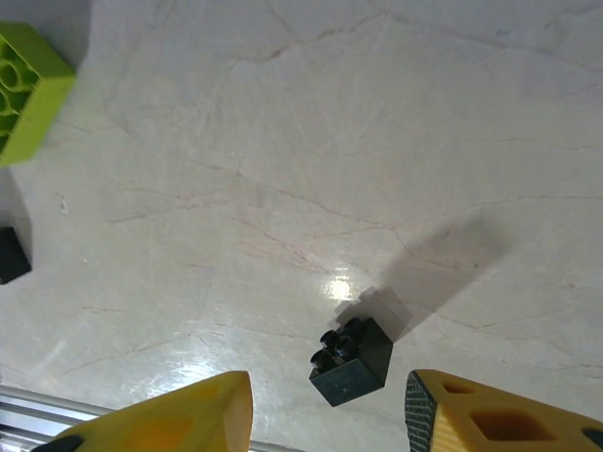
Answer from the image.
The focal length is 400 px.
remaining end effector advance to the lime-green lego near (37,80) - 13.0 centimeters
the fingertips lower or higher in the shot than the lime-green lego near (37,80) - lower
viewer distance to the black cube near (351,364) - 17.9 centimeters
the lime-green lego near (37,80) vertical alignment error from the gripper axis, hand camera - up: 5.8 centimeters
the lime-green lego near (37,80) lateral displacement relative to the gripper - left: 13.5 centimeters
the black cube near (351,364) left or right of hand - right
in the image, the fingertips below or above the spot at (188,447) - above
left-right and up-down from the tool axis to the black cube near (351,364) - right: 1.1 centimeters; down: 5.6 centimeters
